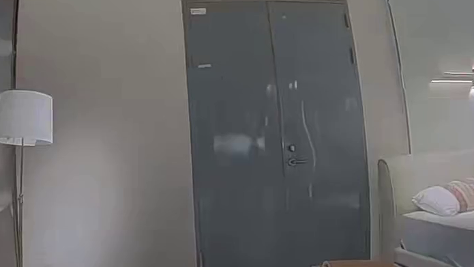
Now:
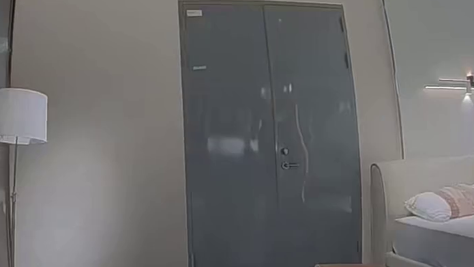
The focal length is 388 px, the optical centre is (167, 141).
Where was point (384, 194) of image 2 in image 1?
[392, 189]
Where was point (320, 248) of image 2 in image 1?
[329, 245]
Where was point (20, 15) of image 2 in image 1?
[24, 17]
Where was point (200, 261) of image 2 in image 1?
[208, 260]
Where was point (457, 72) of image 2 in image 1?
[463, 65]
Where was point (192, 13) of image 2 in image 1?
[196, 11]
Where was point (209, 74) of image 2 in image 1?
[214, 72]
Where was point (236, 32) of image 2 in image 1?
[240, 30]
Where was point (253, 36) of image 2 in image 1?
[257, 33]
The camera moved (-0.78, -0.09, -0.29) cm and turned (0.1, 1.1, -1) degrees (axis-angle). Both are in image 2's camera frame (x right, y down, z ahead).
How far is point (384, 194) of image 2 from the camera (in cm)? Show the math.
In image 1: (392, 189)
Lens distortion: too large to triangulate
Depth by eye ≈ 272.5 cm
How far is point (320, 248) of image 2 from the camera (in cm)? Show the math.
In image 1: (329, 245)
Lens distortion: too large to triangulate
Depth by eye ≈ 291.5 cm
